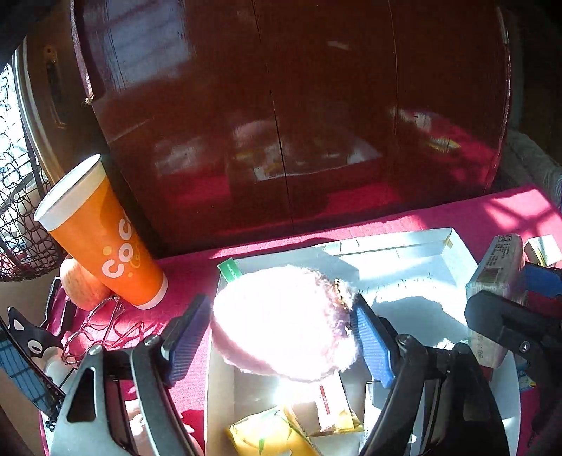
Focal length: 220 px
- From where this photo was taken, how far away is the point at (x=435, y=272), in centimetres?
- Around 19.1 cm.
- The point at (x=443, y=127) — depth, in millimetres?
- Around 176 mm.
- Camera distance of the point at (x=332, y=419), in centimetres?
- Around 10.5 cm.
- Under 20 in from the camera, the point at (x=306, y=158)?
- Yes.
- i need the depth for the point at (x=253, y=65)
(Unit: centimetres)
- Around 13.2 cm.
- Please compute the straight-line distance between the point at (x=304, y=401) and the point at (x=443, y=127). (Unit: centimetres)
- Around 31.8 cm.
